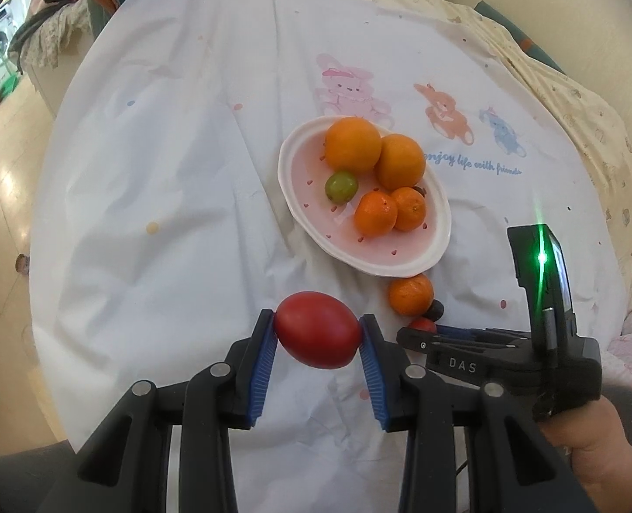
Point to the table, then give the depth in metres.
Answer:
(149,234), 0.182 metres

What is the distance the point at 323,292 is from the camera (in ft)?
0.73

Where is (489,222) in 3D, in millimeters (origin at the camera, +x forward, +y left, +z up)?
(309, -237, 46)

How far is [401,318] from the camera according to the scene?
23.9cm

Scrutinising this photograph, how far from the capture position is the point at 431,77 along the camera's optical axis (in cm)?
39.8

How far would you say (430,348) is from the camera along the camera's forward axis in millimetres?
157

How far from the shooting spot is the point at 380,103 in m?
0.33

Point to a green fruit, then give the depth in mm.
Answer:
[340,186], 248 mm

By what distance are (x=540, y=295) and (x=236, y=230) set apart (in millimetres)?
222

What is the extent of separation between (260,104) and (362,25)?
0.38 metres

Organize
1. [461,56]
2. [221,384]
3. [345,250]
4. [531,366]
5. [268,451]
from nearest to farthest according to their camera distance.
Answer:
[221,384], [531,366], [268,451], [345,250], [461,56]

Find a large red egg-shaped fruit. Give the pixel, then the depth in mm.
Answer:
[317,329], 104 mm

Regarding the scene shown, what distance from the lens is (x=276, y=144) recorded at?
0.849ft

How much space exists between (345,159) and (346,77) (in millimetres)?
193

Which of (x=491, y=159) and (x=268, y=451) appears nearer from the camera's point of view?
(x=268, y=451)

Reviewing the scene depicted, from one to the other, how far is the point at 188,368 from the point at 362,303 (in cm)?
15.4

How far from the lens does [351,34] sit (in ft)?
1.24

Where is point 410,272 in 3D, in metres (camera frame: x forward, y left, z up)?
(0.232, -0.086, -0.015)

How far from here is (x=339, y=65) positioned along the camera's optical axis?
338 millimetres

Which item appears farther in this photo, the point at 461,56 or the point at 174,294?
the point at 461,56
